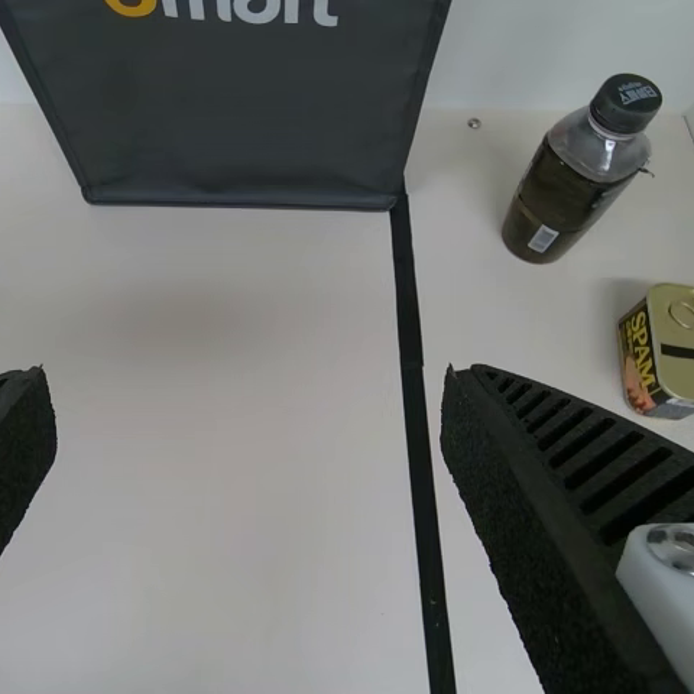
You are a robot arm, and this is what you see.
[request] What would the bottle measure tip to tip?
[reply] 6.5 inches end to end.
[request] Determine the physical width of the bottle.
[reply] roughly 2.8 inches
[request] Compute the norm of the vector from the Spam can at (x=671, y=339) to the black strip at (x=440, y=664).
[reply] Around 11.8 inches, point to point.
